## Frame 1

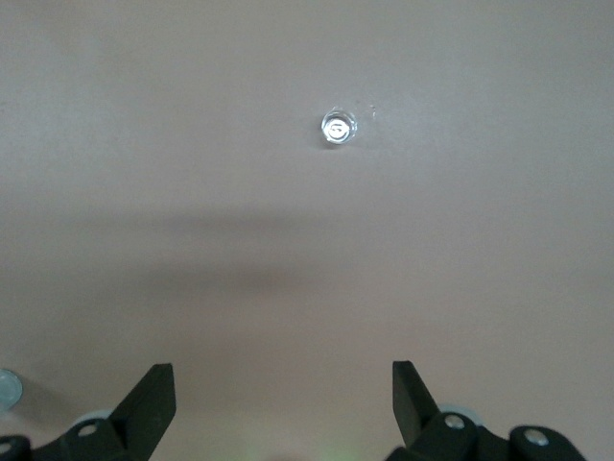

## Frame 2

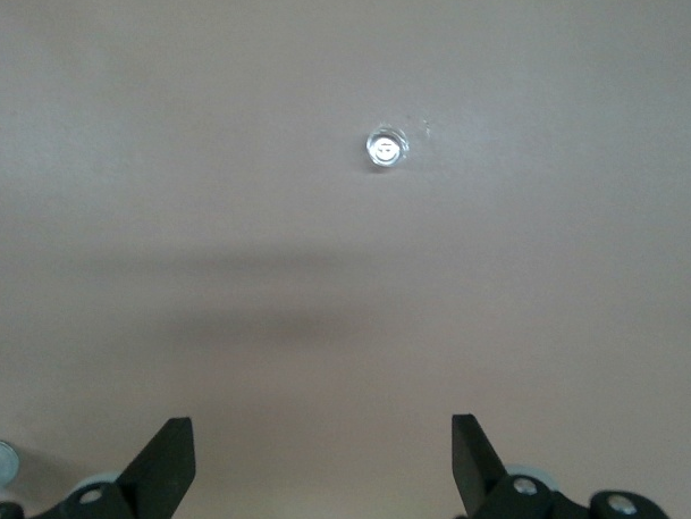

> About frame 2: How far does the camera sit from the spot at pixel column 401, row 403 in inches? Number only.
24.5
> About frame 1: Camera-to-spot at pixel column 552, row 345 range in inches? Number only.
24.3
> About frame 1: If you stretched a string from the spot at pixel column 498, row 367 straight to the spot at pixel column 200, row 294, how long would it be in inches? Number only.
20.4
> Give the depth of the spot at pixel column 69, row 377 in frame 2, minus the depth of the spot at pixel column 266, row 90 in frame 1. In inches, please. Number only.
3.3
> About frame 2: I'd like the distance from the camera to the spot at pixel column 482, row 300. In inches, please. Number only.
23.4
